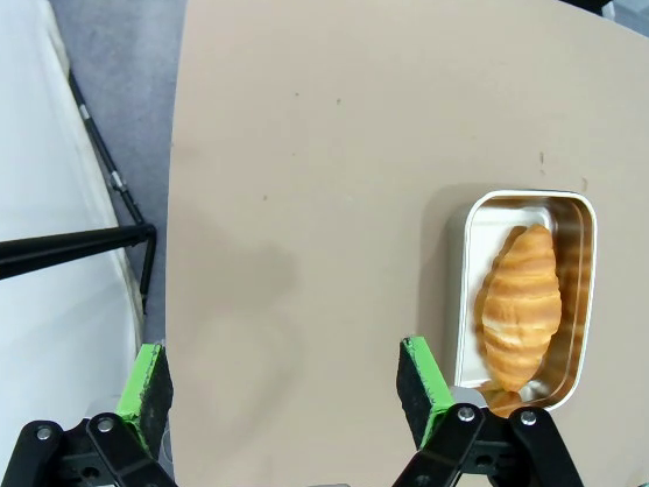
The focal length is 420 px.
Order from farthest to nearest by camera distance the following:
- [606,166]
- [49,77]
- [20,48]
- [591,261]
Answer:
1. [49,77]
2. [20,48]
3. [606,166]
4. [591,261]

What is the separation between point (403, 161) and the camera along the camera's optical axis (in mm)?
331

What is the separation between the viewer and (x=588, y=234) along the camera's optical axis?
0.31 meters

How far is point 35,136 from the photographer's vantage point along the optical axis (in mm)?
837

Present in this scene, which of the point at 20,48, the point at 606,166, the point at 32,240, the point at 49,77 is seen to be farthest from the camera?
the point at 49,77

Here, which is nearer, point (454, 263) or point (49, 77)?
point (454, 263)

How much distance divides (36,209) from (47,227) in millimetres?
48

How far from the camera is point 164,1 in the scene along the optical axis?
1048mm

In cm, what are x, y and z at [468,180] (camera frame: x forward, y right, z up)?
(33.9, 12.2, 5.3)

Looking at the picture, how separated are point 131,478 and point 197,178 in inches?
10.51

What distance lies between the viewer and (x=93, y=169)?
40.72 inches

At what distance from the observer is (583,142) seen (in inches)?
13.68

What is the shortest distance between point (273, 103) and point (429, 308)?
8.30 inches

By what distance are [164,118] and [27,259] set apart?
0.72 metres

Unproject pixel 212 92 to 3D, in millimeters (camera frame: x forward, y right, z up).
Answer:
(309, -87, 118)

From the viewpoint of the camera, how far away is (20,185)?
0.73 m

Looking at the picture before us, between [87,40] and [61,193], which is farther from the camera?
[87,40]

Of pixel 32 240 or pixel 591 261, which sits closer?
pixel 591 261

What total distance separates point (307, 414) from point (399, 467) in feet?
0.37

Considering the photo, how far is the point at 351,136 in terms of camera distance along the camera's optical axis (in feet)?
1.07

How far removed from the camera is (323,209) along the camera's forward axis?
329 millimetres

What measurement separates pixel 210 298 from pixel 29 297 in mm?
580

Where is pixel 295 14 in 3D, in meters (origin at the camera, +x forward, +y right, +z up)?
(0.308, -0.022, 0.186)
